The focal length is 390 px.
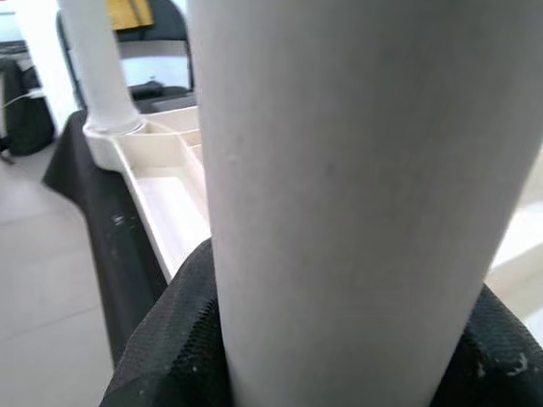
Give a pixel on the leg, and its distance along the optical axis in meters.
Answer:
[356,169], 0.046 meters

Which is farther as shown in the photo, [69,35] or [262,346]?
[69,35]

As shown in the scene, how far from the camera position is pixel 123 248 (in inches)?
10.15

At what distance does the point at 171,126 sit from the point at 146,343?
29.8cm

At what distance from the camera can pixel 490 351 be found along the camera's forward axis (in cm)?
5.6

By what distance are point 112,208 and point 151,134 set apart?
0.07 metres

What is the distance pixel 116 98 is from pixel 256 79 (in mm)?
333

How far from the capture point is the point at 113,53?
13.76 inches

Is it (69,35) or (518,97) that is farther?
(69,35)

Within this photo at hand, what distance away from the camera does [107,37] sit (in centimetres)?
33.9

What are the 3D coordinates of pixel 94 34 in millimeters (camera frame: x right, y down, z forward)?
(-150, -144, 334)

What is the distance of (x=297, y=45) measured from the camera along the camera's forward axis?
0.04 metres

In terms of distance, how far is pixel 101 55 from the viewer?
342mm

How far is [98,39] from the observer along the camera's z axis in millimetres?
337

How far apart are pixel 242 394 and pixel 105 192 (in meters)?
0.28

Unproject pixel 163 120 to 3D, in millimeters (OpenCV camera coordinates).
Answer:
(-93, -71, 336)

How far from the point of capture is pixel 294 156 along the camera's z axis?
4.8cm
